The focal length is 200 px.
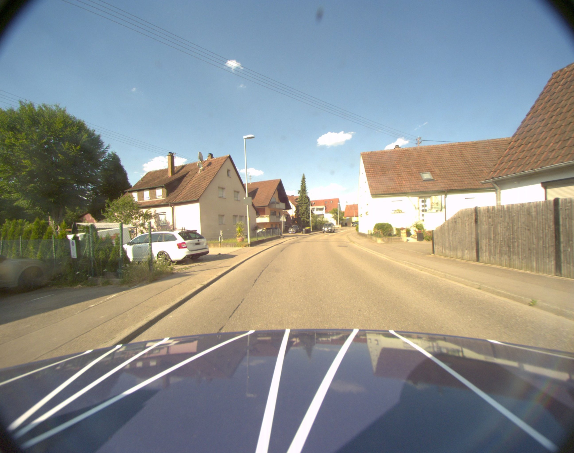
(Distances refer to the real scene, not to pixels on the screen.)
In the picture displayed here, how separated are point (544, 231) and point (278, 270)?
7.30 metres

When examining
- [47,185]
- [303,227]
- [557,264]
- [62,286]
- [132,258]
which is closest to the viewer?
[557,264]

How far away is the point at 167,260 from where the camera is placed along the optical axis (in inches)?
310

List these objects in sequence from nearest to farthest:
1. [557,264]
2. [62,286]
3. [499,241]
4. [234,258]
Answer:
[557,264], [499,241], [62,286], [234,258]

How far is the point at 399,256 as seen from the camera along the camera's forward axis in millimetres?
10708

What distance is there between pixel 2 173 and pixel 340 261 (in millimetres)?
40672

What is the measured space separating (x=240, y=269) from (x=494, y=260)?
8.38 m

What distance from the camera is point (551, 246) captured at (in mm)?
4781

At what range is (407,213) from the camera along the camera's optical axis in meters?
19.2

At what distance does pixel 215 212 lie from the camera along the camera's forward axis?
66.1ft

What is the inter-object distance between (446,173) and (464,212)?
422 centimetres

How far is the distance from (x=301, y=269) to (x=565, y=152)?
28.8 ft

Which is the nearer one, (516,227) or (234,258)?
(516,227)

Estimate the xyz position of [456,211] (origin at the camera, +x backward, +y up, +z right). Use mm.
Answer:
(-18378, 1551, 15310)

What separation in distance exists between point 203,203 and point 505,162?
63.4 ft

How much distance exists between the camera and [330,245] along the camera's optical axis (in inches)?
738

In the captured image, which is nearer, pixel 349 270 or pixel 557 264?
pixel 557 264

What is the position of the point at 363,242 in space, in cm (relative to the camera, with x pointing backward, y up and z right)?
(-1917, -135, 712)

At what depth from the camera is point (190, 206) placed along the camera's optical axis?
18.6 m

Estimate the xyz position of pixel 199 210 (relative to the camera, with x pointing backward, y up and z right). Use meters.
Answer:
(-18.29, 1.65, -8.06)

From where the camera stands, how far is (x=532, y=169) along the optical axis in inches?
243

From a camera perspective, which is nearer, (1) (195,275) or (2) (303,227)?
(1) (195,275)

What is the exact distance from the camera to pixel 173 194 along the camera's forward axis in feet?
66.4
